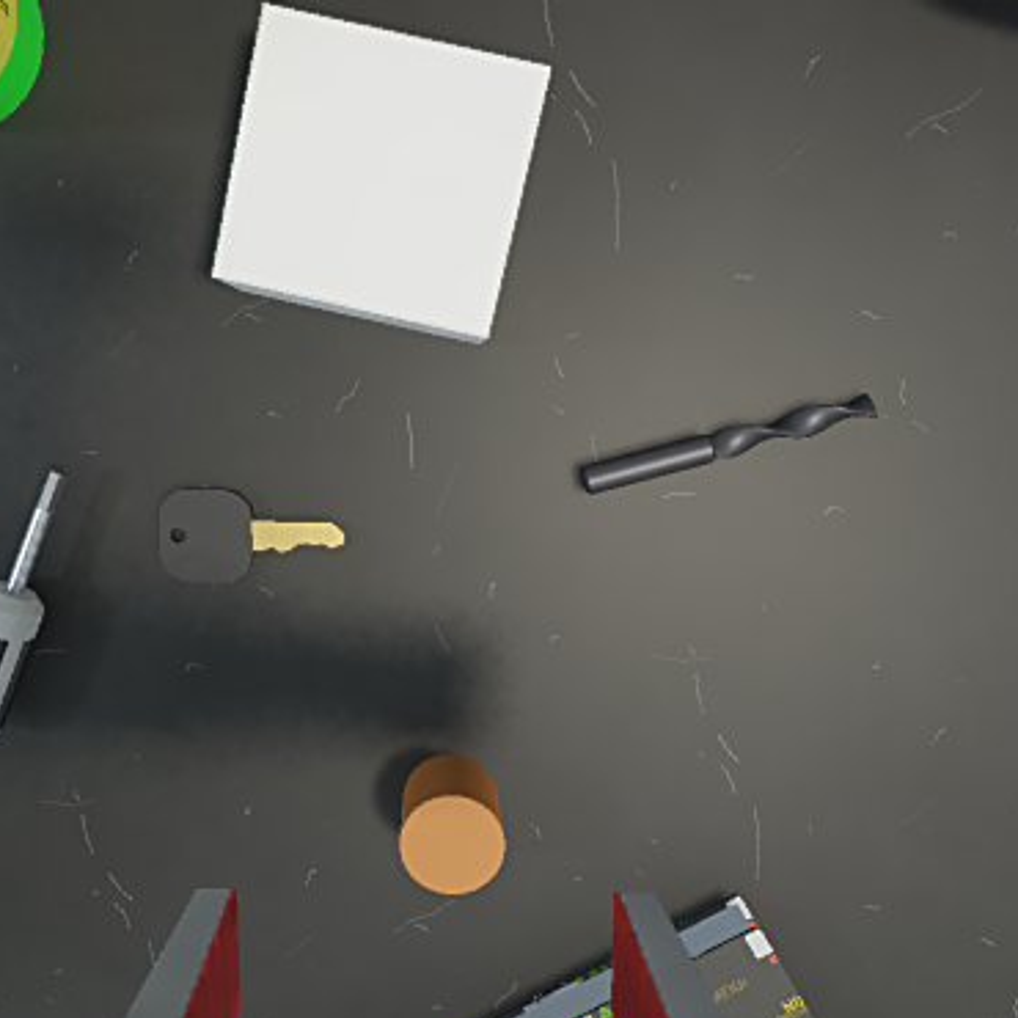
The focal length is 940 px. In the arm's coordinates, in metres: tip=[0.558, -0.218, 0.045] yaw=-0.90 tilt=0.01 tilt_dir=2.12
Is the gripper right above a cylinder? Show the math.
Cylinder: pixel (452, 826)
Going straight down, the gripper lands at: (427, 729)
Offset right in the image ≈ 0.006 m
Offset up in the image ≈ -0.015 m
Image right, in the arm's axes = (cos(yaw), sin(yaw)) = (cos(-0.90), sin(-0.90)) = (0.622, -0.783)
Image up, in the arm's axes = (-sin(yaw), cos(yaw)) = (0.783, 0.622)
Move = offset right × image right + offset up × image up = 0.006 × (0.622, -0.783) + (-0.015) × (0.783, 0.622) = (-0.008, -0.014) m
Target = tip + move = (0.558, -0.218) + (-0.008, -0.014) = (0.550, -0.232) m
Distance to move = √((-0.008)² + (-0.014)²) = 0.016 m
Lined up (within 0.02 m)? 0.016 < 0.02, so yes
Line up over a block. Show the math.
Block: pixel (378, 174)
Going straight down, the gripper lands at: (427, 729)
Offset right in the image ≈ -0.010 m
Offset up in the image ≈ 0.134 m
Image right, in the arm's axes = (cos(yaw), sin(yaw)) = (cos(-0.90), sin(-0.90)) = (0.622, -0.783)
Image up, in the arm's axes = (-sin(yaw), cos(yaw)) = (0.783, 0.622)
Move = offset right × image right + offset up × image up = -0.010 × (0.622, -0.783) + 0.134 × (0.783, 0.622) = (0.099, 0.091) m
Target = tip + move = (0.558, -0.218) + (0.099, 0.091) = (0.657, -0.127) m
Distance to move = √(0.099² + 0.091²) = 0.134 m
Lined up before the move (within 0.02 m)? 0.134 ≥ 0.02, so no
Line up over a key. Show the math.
Key: pixel (226, 535)
Going straight down, the gripper lands at: (427, 729)
Offset right in the image ≈ -0.051 m
Offset up in the image ≈ 0.053 m
Image right, in the arm's axes = (cos(yaw), sin(yaw)) = (cos(-0.90), sin(-0.90)) = (0.622, -0.783)
Image up, in the arm's axes = (-sin(yaw), cos(yaw)) = (0.783, 0.622)
Move = offset right × image right + offset up × image up = -0.051 × (0.622, -0.783) + 0.053 × (0.783, 0.622) = (0.010, 0.073) m
Target = tip + move = (0.558, -0.218) + (0.010, 0.073) = (0.568, -0.145) m
Distance to move = √(0.010² + 0.073²) = 0.074 m
Lined up before the move (within 0.02 m)? 0.074 ≥ 0.02, so no
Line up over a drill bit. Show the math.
Drill bit: pixel (716, 447)
Going straight down, the gripper lands at: (427, 729)
Offset right in the image ≈ 0.070 m
Offset up in the image ≈ 0.074 m
Image right, in the arm's axes = (cos(yaw), sin(yaw)) = (cos(-0.90), sin(-0.90)) = (0.622, -0.783)
Image up, in the arm's axes = (-sin(yaw), cos(yaw)) = (0.783, 0.622)
Move = offset right × image right + offset up × image up = 0.070 × (0.622, -0.783) + 0.074 × (0.783, 0.622) = (0.101, -0.009) m
Target = tip + move = (0.558, -0.218) + (0.101, -0.009) = (0.659, -0.227) m
Distance to move = √(0.101² + (-0.009)²) = 0.101 m
Lined up before the move (within 0.02 m)? 0.101 ≥ 0.02, so no
